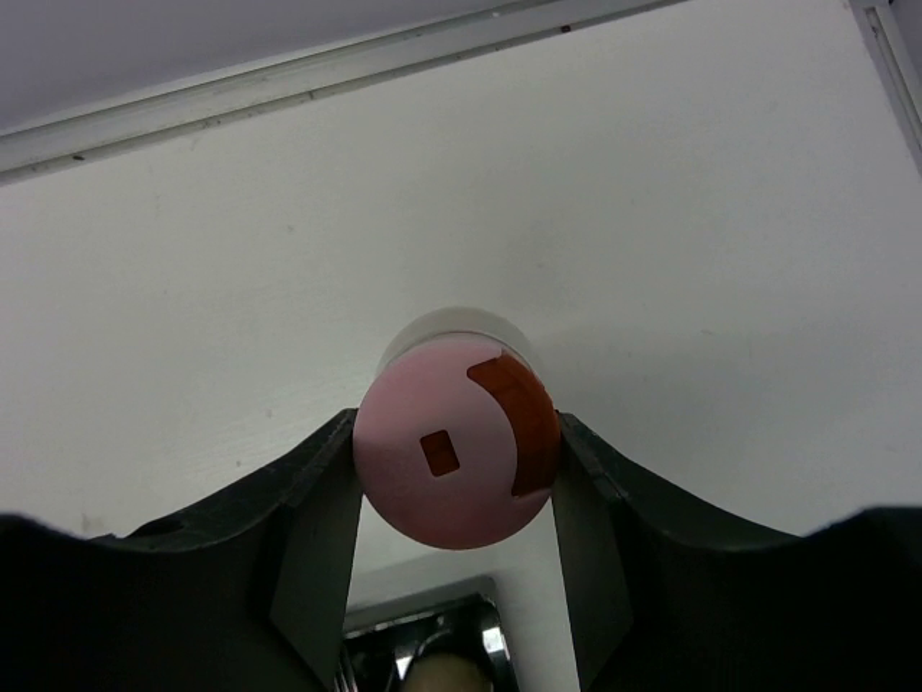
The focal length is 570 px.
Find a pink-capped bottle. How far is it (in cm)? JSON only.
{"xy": [457, 440], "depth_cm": 12.2}
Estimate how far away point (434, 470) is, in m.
0.12
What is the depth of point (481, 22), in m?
0.43
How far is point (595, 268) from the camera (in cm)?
39.3
